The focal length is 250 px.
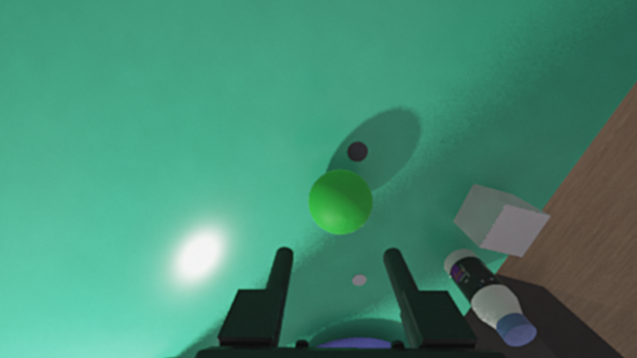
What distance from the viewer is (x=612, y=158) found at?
1282 millimetres

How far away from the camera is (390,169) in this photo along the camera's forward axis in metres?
0.28

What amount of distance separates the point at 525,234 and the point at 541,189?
82mm

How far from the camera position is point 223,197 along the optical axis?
28.8 cm

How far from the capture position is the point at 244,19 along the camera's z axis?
0.738ft

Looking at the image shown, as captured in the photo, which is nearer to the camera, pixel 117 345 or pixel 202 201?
pixel 202 201

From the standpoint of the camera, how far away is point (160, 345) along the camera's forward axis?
14.72 inches

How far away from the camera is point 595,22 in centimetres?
22.9

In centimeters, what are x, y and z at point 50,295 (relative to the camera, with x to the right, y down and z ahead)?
(-35.5, 15.4, 33.4)

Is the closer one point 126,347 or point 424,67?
point 424,67

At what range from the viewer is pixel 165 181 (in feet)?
0.92

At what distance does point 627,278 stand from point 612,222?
54.5cm

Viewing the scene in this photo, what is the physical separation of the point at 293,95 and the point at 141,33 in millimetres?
144

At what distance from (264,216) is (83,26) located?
242 millimetres

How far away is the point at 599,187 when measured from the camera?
1343 millimetres

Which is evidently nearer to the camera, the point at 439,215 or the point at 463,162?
the point at 463,162

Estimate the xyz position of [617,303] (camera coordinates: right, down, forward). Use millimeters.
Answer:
(2107, 879, 1674)
